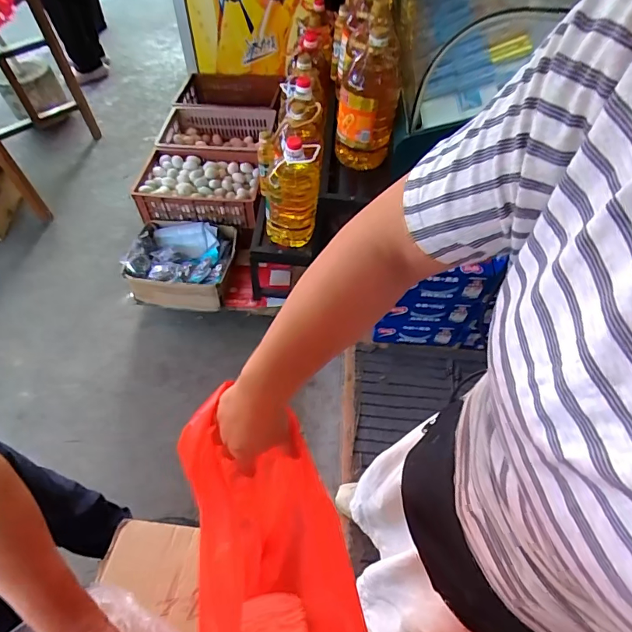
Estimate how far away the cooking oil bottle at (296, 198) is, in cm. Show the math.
Edge pixels: (294, 135), (290, 247)
True size ≈ 34.2 cm
Size in pixels = √((294 - 290)² + (247 - 135)²) = 112 px
Focal length ≈ 430 px
Depth = focal length · true size / size in pixels = 430 · 34.2 / 112 = 131.3 cm
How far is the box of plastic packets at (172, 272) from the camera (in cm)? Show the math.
Edge pixels: (121, 262), (232, 262)
True size ≈ 40.1 cm
Size in pixels = 232 - 121 = 111 px
Depth = focal length · true size / size in pixels = 430 · 40.1 / 111 = 155.3 cm
